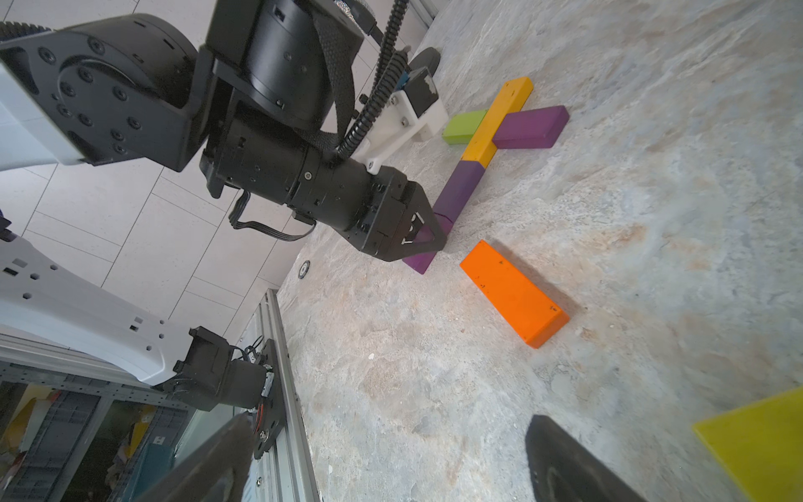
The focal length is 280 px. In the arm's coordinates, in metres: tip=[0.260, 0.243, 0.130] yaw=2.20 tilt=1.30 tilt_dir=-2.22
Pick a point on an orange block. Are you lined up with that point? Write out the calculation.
Orange block: at (536, 318)
Spot straight below the gripper: (544, 468)
Error right in the image ~ 0.027 m (measured parallel to the ground, though from here the point appears left of the landing spot)
Error up in the image ~ 0.071 m
Image right, in the arm's axes = (cos(yaw), sin(yaw)) = (cos(2.20), sin(2.20)) = (-0.589, 0.808)
Image up, in the arm's axes = (-sin(yaw), cos(yaw)) = (-0.808, -0.589)
Move = error right * image right + error up * image up = 0.027 * (-0.589, 0.808) + 0.071 * (-0.808, -0.589) = (-0.073, -0.020) m
Goal = tip + move = (0.260, 0.243) + (-0.073, -0.020) = (0.187, 0.223) m
Length of the move = sqrt((-0.073)**2 + (-0.020)**2) = 0.076 m
Lined up (within 0.02 m)? 0.076 >= 0.02, so no
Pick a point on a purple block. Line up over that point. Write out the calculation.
Purple block: at (533, 128)
Spot straight below the gripper: (544, 468)
Error right in the image ~ 0.080 m (measured parallel to the ground, though from here the point appears left of the landing spot)
Error up in the image ~ 0.226 m
Image right, in the arm's axes = (cos(yaw), sin(yaw)) = (cos(2.20), sin(2.20)) = (-0.589, 0.808)
Image up, in the arm's axes = (-sin(yaw), cos(yaw)) = (-0.808, -0.589)
Move = error right * image right + error up * image up = 0.080 * (-0.589, 0.808) + 0.226 * (-0.808, -0.589) = (-0.230, -0.068) m
Goal = tip + move = (0.260, 0.243) + (-0.230, -0.068) = (0.030, 0.175) m
Length of the move = sqrt((-0.230)**2 + (-0.068)**2) = 0.240 m
Lined up before the move (within 0.02 m)? 0.240 >= 0.02, so no
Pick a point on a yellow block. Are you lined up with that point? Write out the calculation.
Yellow block: at (517, 89)
Spot straight below the gripper: (544, 468)
Error right in the image ~ 0.086 m (measured parallel to the ground, though from here the point appears left of the landing spot)
Error up in the image ~ 0.293 m
Image right, in the arm's axes = (cos(yaw), sin(yaw)) = (cos(2.20), sin(2.20)) = (-0.589, 0.808)
Image up, in the arm's axes = (-sin(yaw), cos(yaw)) = (-0.808, -0.589)
Move = error right * image right + error up * image up = 0.086 * (-0.589, 0.808) + 0.293 * (-0.808, -0.589) = (-0.287, -0.103) m
Goal = tip + move = (0.260, 0.243) + (-0.287, -0.103) = (-0.027, 0.140) m
Length of the move = sqrt((-0.287)**2 + (-0.103)**2) = 0.305 m
Lined up (within 0.02 m)? 0.305 >= 0.02, so no
